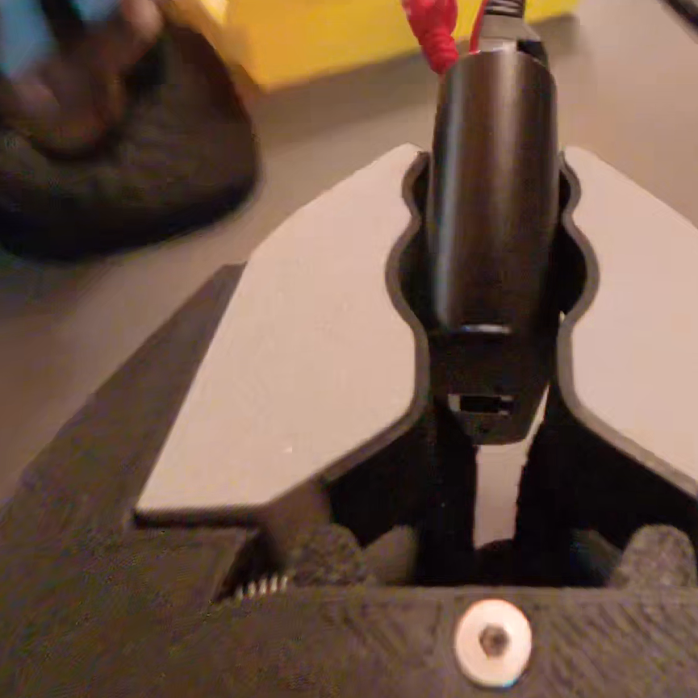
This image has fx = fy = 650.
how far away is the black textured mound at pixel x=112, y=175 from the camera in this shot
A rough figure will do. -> Around 33 cm.
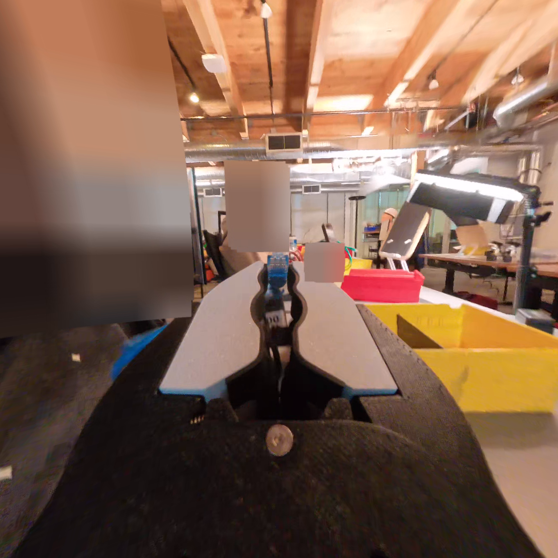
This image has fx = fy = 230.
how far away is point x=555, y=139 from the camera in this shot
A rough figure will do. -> Around 410 cm.
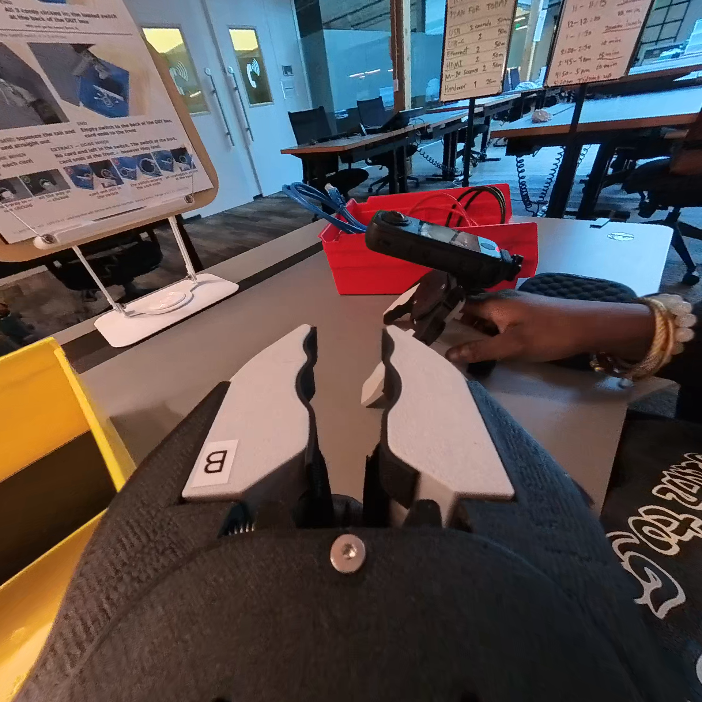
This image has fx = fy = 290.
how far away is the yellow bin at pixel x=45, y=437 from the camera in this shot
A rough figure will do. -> Around 31 cm.
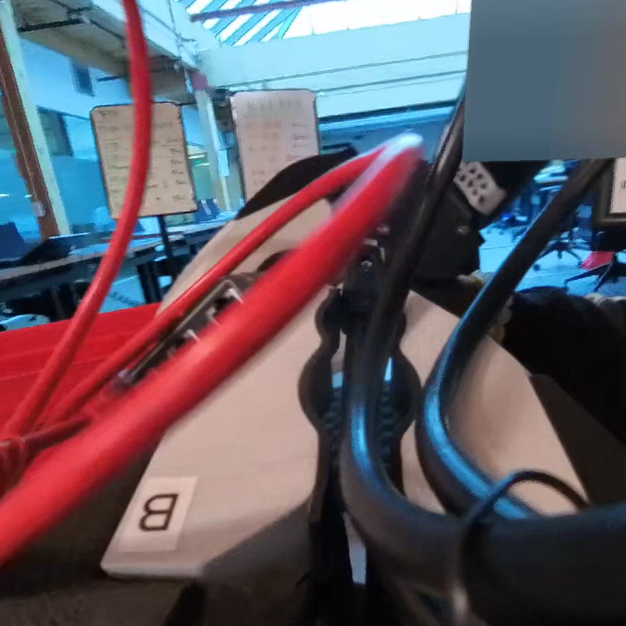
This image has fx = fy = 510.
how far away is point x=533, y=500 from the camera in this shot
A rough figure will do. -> Around 7 cm.
